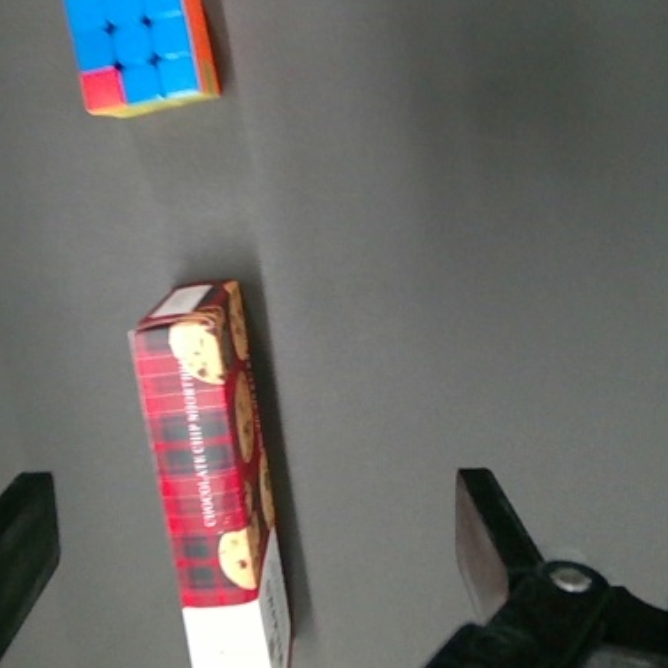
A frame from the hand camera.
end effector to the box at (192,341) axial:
0.154 m
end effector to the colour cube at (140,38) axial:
0.178 m
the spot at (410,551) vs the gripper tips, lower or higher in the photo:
lower
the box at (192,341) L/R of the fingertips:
left
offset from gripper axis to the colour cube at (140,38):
0.061 m left / 0.124 m up
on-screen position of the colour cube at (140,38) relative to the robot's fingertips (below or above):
above
